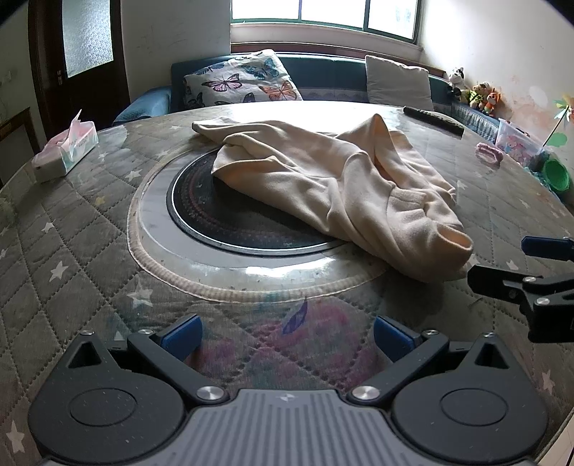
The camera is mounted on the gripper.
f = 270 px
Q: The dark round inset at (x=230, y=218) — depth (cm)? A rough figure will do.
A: About 24 centimetres.
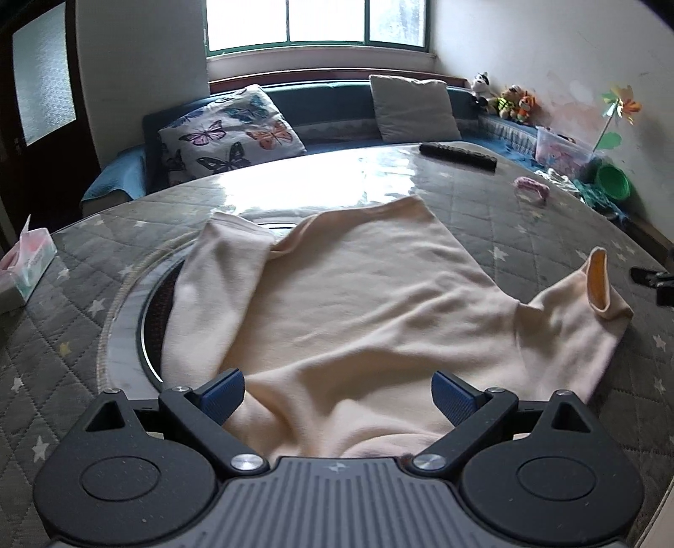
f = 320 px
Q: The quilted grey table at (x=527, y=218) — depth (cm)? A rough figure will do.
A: About 38 centimetres.
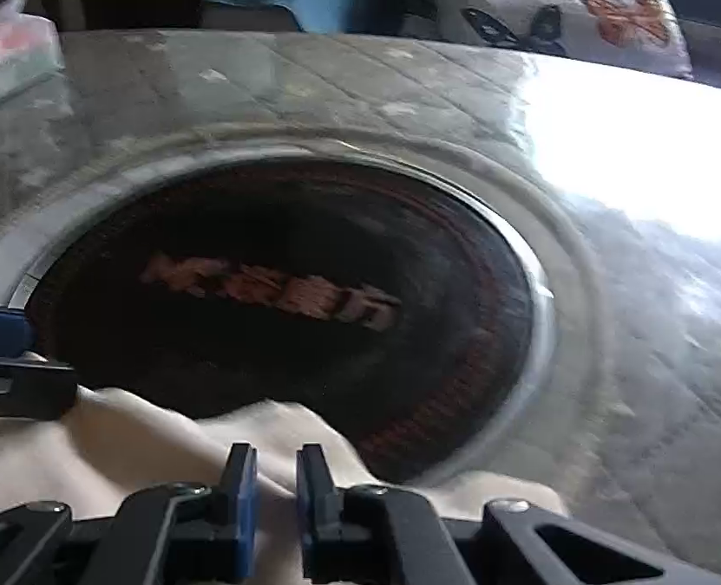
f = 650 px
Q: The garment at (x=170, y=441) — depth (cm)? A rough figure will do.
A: About 17 centimetres.
